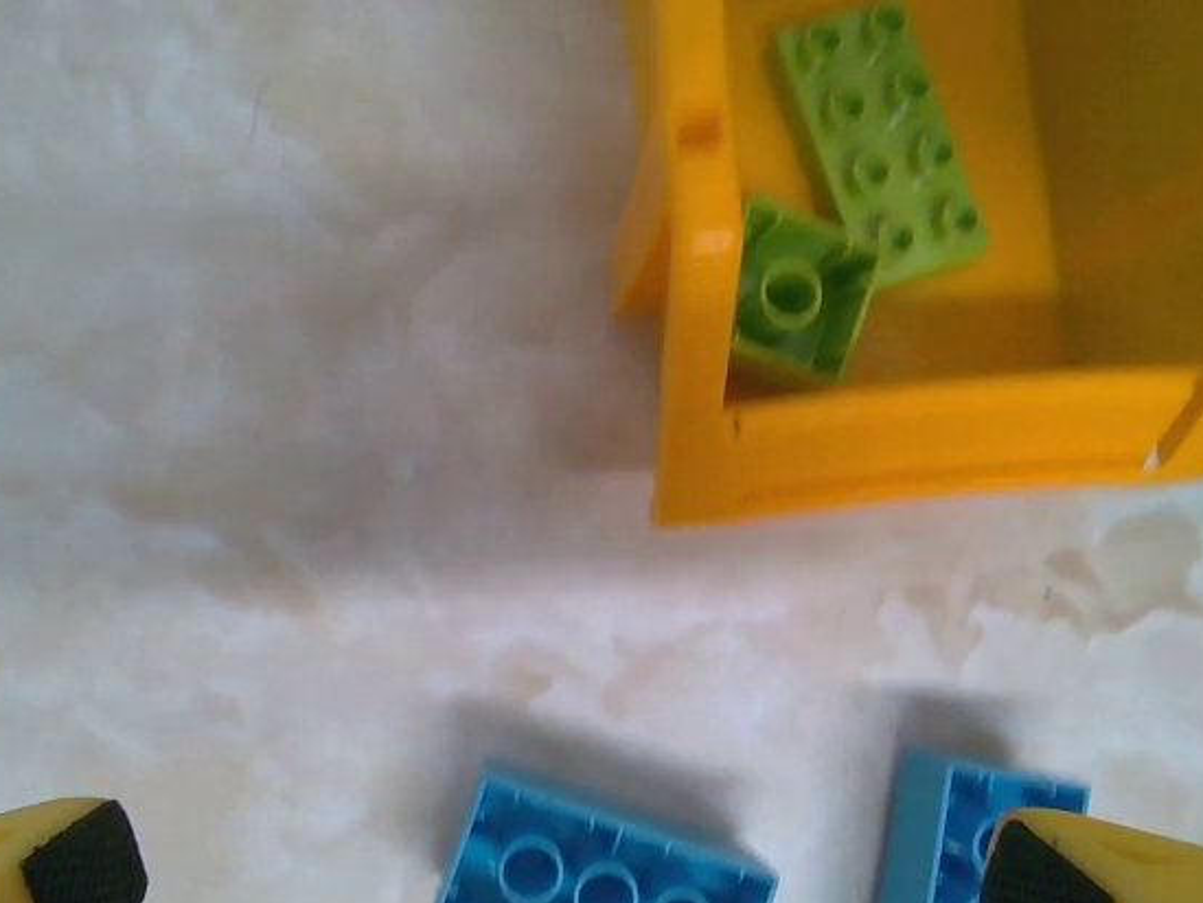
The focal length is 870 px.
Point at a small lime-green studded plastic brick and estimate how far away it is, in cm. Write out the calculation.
Pixel: (855, 77)
Endpoints: (817, 165), (945, 120)
Span in the image = √((945 - 817)² + (165 - 120)²) = 136 px
Physical span ≈ 3.1 cm
Depth = focal length × physical span / span in the image = 870 × 3.1 / 136 = 19.8 cm
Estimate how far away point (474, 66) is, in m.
0.204
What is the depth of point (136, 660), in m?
0.190
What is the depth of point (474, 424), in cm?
19.8
